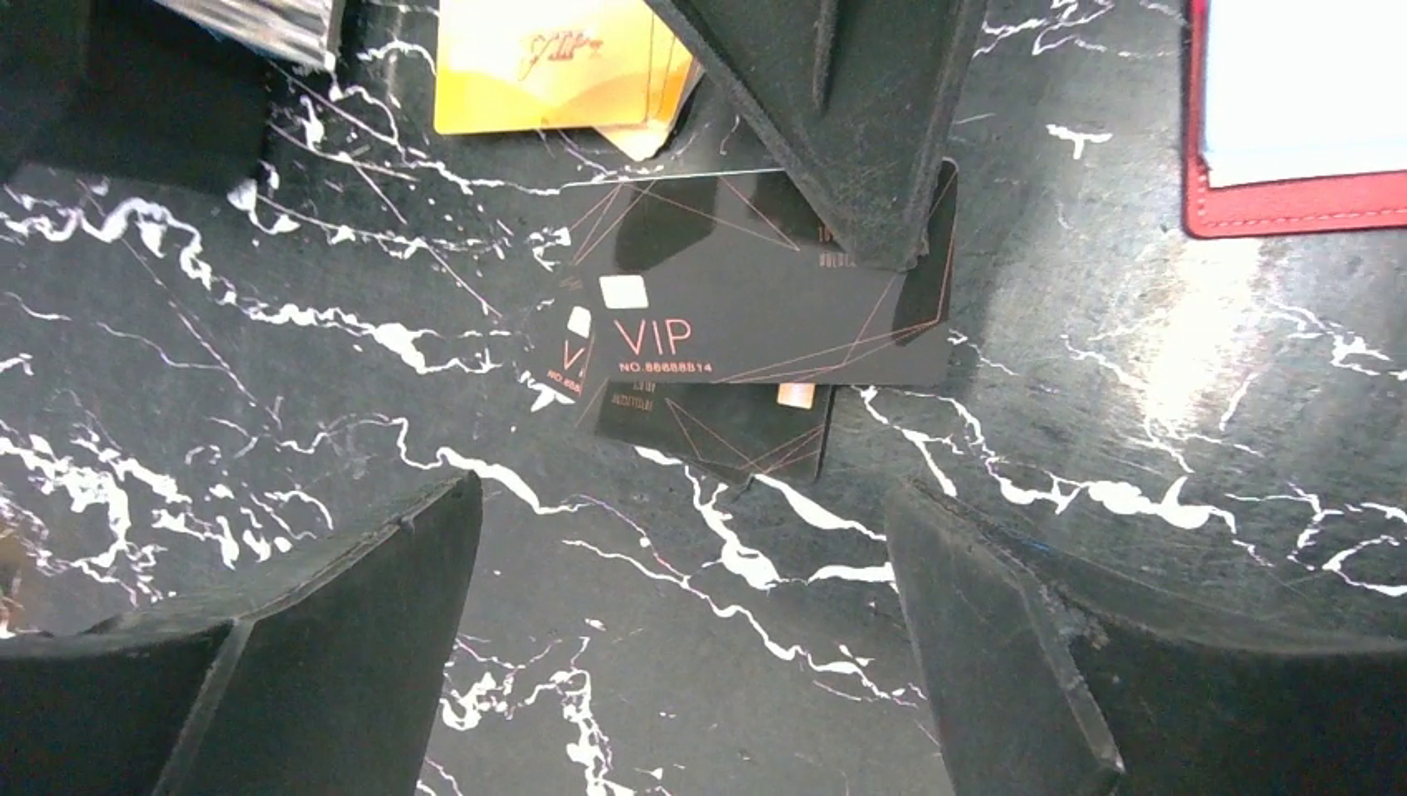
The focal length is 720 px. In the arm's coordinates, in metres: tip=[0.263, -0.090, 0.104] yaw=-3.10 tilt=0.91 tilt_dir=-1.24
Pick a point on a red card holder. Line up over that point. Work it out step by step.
Red card holder: at (1326, 203)
Spot straight below the gripper: (776, 453)
Error right in the image: about 0.142 m
Error up in the image: about 0.068 m
Image right, in the arm's axes = (cos(yaw), sin(yaw)) = (cos(-3.10), sin(-3.10)) = (-0.999, -0.042)
Image up, in the arm's axes = (-sin(yaw), cos(yaw)) = (0.042, -0.999)
Move = error right * image right + error up * image up = 0.142 * (-0.999, -0.042) + 0.068 * (0.042, -0.999) = (-0.139, -0.074) m
New position = tip + move = (0.263, -0.090) + (-0.139, -0.074) = (0.124, -0.164) m
Length of the move = sqrt((-0.139)^2 + (-0.074)^2) = 0.157 m
Lined up before moving (within 0.02 m)? 0.157 >= 0.02, so no
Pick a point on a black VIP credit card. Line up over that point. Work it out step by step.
Black VIP credit card: at (735, 299)
Spot straight below the gripper: (776, 453)
Error right in the image: about -0.014 m
Error up in the image: about 0.051 m
Image right, in the arm's axes = (cos(yaw), sin(yaw)) = (cos(-3.10), sin(-3.10)) = (-0.999, -0.042)
Image up, in the arm's axes = (-sin(yaw), cos(yaw)) = (0.042, -0.999)
Move = error right * image right + error up * image up = -0.014 * (-0.999, -0.042) + 0.051 * (0.042, -0.999) = (0.016, -0.050) m
New position = tip + move = (0.263, -0.090) + (0.016, -0.050) = (0.279, -0.140) m
Length of the move = sqrt(0.016^2 + (-0.050)^2) = 0.052 m
Lined up before moving (within 0.02 m)? 0.052 >= 0.02, so no
